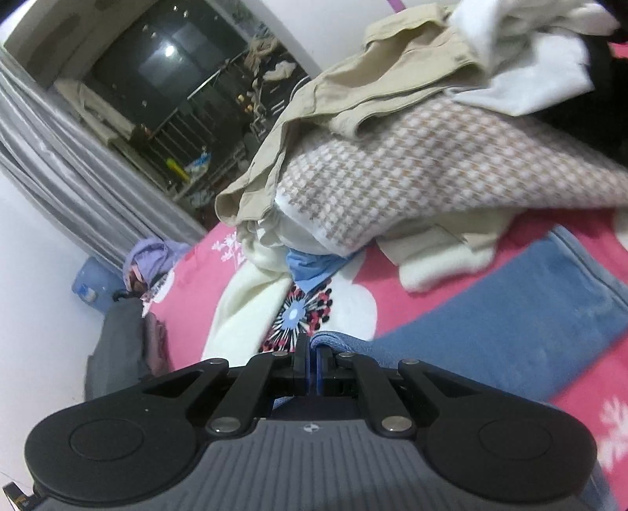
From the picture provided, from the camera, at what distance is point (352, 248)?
12.09 inches

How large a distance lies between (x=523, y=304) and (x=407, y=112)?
19.1 centimetres

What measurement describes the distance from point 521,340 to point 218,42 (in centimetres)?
346.9

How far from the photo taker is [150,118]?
2.48m

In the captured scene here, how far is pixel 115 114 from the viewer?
2012mm

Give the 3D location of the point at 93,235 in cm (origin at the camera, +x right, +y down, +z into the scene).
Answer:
(-127.9, -20.6, 134.7)

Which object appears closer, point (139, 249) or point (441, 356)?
point (441, 356)

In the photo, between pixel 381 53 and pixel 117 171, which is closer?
pixel 381 53

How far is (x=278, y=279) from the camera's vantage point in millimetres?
441

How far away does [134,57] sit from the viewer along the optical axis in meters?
2.04

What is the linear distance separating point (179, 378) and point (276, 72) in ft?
6.73

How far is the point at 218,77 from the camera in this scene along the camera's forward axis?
2.48 metres

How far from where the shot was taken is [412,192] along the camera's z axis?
0.23 metres

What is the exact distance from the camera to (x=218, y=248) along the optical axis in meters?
0.68

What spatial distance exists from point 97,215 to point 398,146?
66.81 inches

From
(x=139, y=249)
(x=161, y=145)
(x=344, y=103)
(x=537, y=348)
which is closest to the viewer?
(x=537, y=348)

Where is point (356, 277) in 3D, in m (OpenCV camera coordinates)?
(0.053, 0.008, 0.355)

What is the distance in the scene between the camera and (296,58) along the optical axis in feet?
4.82

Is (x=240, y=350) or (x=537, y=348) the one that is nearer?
(x=537, y=348)

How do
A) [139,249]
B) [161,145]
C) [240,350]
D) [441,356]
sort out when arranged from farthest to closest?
[161,145], [139,249], [240,350], [441,356]

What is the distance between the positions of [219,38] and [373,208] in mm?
3318

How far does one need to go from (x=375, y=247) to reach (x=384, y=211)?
0.366 ft

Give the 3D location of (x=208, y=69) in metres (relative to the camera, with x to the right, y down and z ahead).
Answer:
(-1.115, -2.141, 2.435)
